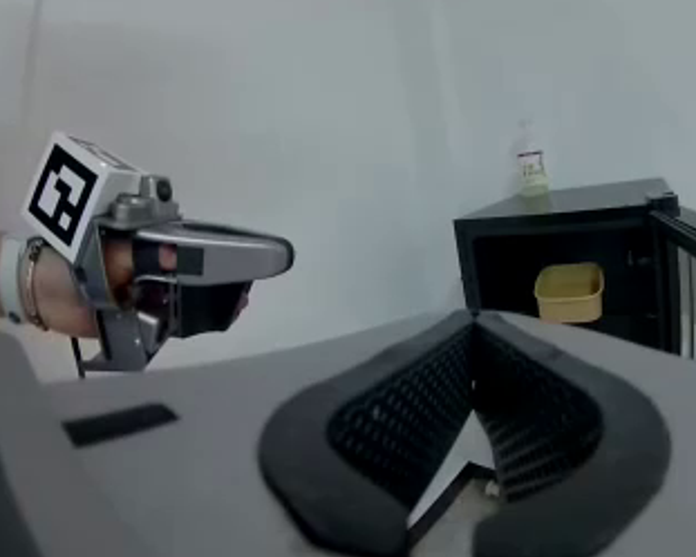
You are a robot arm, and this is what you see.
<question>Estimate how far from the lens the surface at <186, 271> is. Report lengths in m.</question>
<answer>Roughly 0.24 m from the viewpoint.</answer>
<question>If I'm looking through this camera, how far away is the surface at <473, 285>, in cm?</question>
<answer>Roughly 62 cm.</answer>
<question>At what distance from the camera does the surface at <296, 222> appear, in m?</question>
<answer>The depth is 0.82 m.</answer>
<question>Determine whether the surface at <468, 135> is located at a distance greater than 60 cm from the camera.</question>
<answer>yes</answer>
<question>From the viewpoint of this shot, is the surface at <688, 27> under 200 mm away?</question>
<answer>no</answer>
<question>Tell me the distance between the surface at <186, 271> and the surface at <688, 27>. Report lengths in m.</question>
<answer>roughly 0.95 m</answer>
